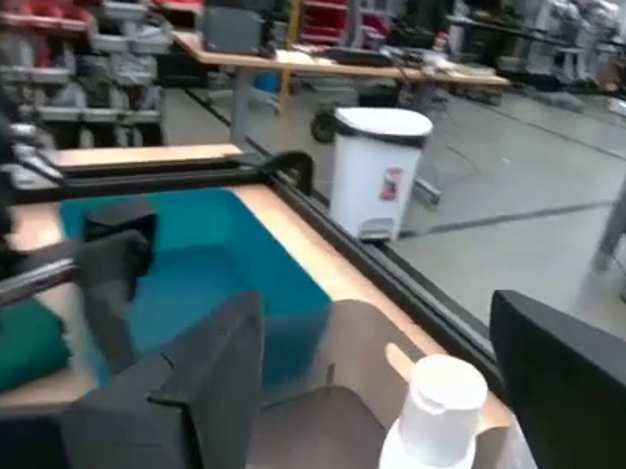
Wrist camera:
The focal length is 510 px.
Operator: For a straight-on approach to the white cap at column 447, row 393, what lateral and vertical repositioning does the gripper need first? (in centimetres) Roughly is fine. Reply in plain English.
Robot: The lateral and vertical move bringing the gripper in line with the white cap at column 447, row 393 is 3 cm right and 6 cm down.
Operator: What lateral offset do the fingertips have to make up to be aligned with the white bottle at column 430, row 444? (in centimetres) Roughly is fine. Reply in plain English.
Robot: Laterally, the white bottle at column 430, row 444 lies away from the gripper tips by 2 cm right.
Operator: How far must the jaws travel forward to reach the level of the white bottle at column 430, row 444? (in centimetres) Roughly is fine. Reply in plain English.
Robot: The white bottle at column 430, row 444 lies ahead of the gripper tips, along the gripper axis, by 5 cm.
Operator: fingertips to the white cap at column 447, row 393, forward component along the gripper's axis only? (in centimetres) Roughly is fine. Reply in plain English.
Robot: The fingertips would draw even with the white cap at column 447, row 393 after a forward move of 5 cm.
